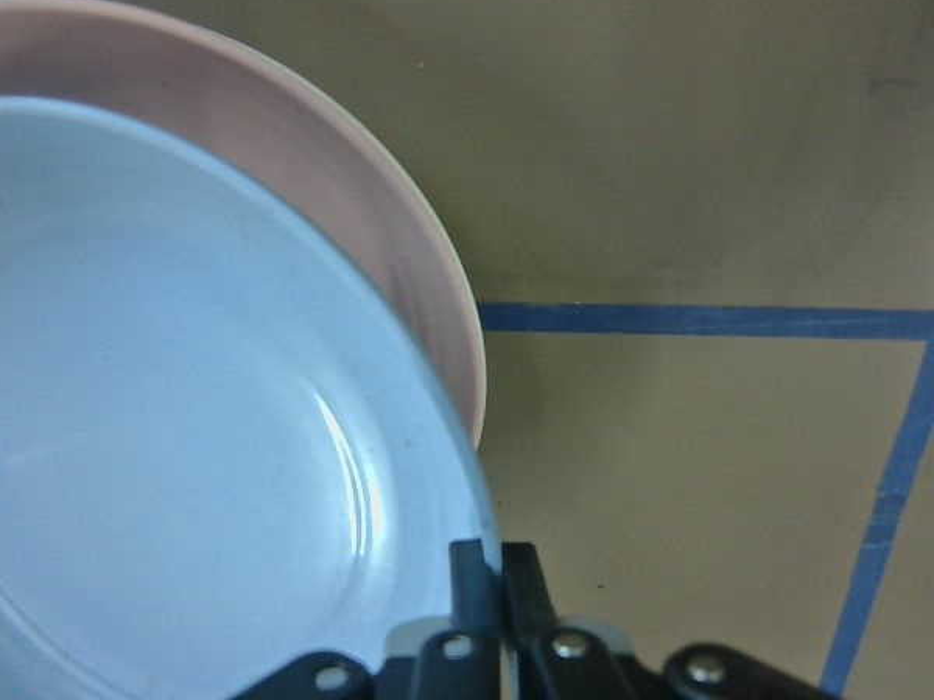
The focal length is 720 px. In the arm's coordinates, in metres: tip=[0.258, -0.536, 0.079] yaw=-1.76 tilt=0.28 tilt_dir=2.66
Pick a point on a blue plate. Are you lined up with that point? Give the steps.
Blue plate: at (209, 475)
Spot straight below the gripper: (497, 410)
Offset right in the picture ≈ -0.078 m
Offset up in the picture ≈ 0.005 m (measured parallel to the ground, though from here the point appears below the landing spot)
Picture right, in the arm's axes = (cos(yaw), sin(yaw)) = (cos(-1.76), sin(-1.76)) = (-0.188, -0.982)
Picture up, in the arm's axes = (-sin(yaw), cos(yaw)) = (0.982, -0.188)
Move = offset right × picture right + offset up × picture up = -0.078 × (-0.188, -0.982) + 0.005 × (0.982, -0.188) = (0.020, 0.076) m
New position = tip + move = (0.258, -0.536) + (0.020, 0.076) = (0.278, -0.460) m
Length of the move = √(0.020² + 0.076²) = 0.079 m
Lined up (within 0.02 m)? 0.079 ≥ 0.02, so no
